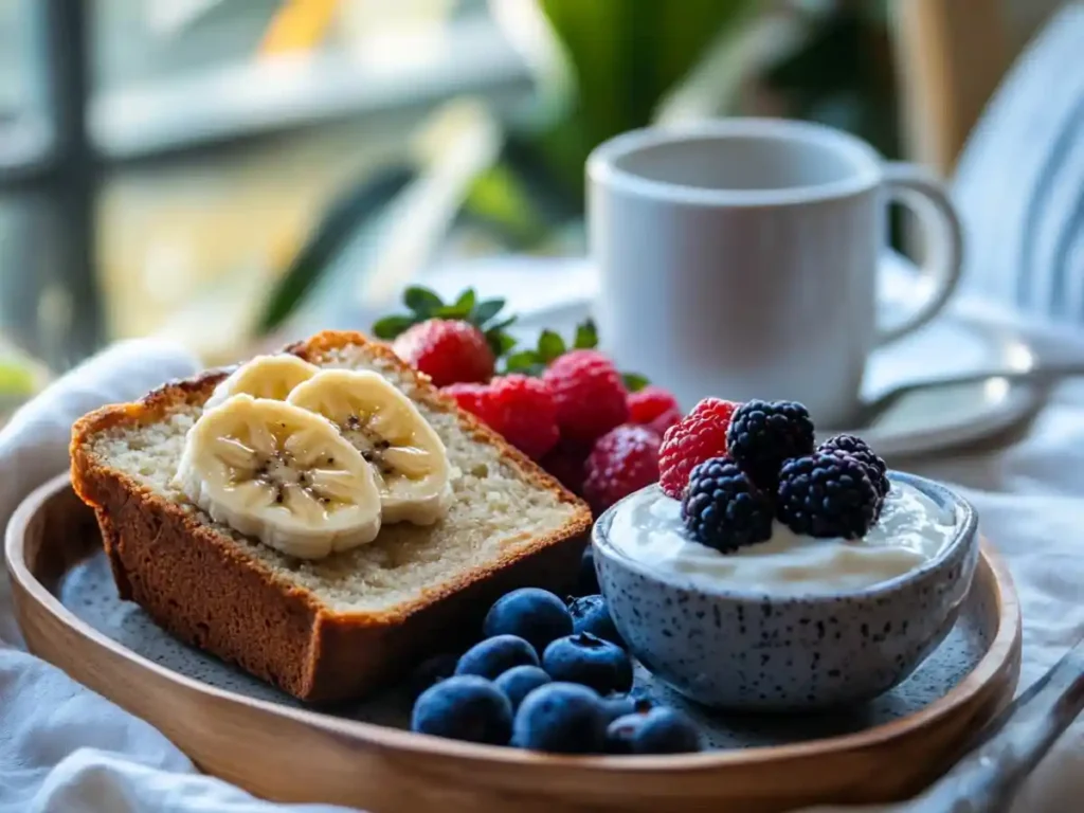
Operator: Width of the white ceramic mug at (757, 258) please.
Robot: roughly 9.4 cm
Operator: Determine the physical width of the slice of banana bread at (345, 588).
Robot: roughly 9.8 cm
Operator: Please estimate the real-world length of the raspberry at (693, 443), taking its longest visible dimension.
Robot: roughly 2.2 cm
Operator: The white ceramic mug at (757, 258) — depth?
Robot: roughly 53.5 cm
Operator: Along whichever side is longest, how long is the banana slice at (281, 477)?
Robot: roughly 4.3 cm
